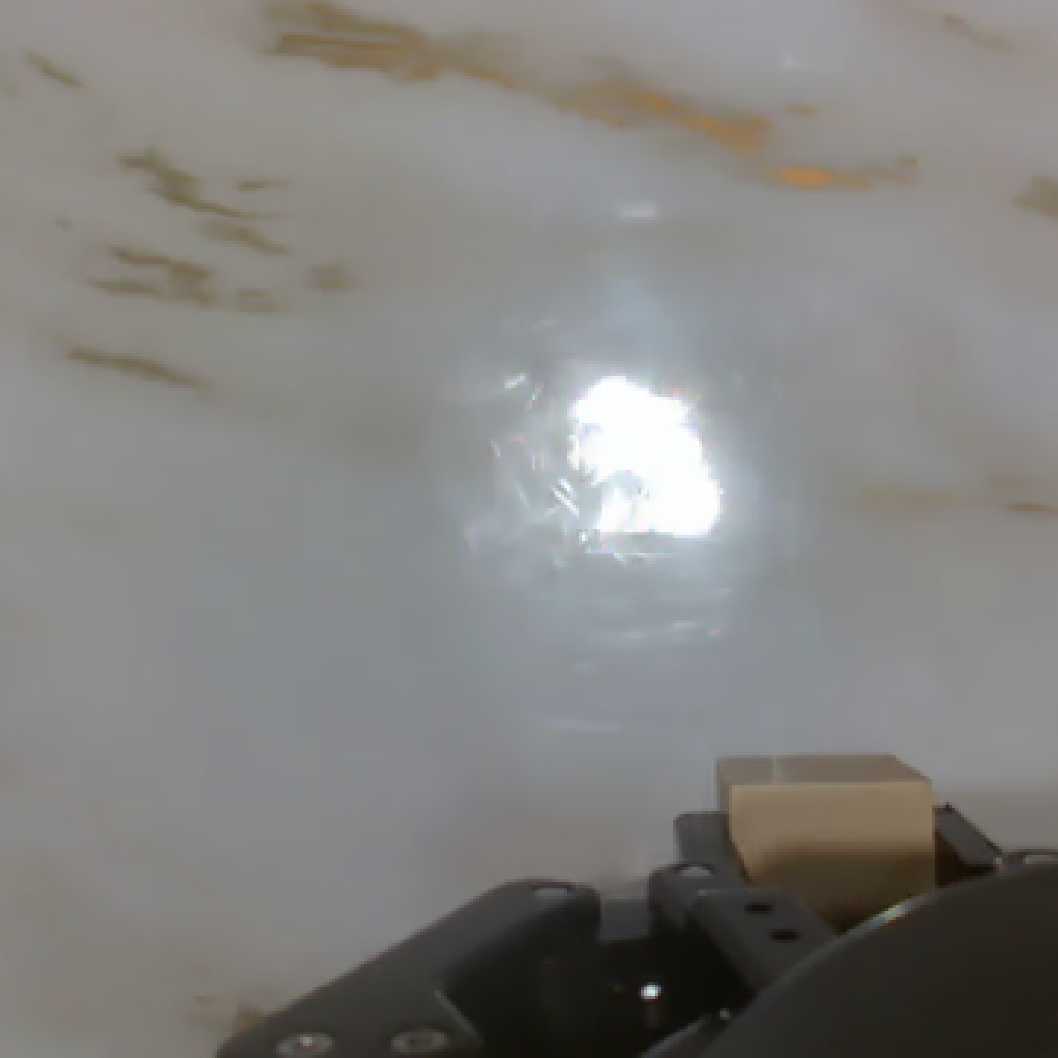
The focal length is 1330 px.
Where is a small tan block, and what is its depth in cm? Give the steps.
Location: (830, 812)
Endpoints: (733, 840), (933, 840)
Size in pixels = 933 - 733 = 200 px
True size ≈ 2.5 cm
Depth = focal length * true size / size in pixels = 1330 * 2.5 / 200 = 16.6 cm
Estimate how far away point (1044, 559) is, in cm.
24.0
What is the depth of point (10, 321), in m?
0.26
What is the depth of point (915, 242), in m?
0.25
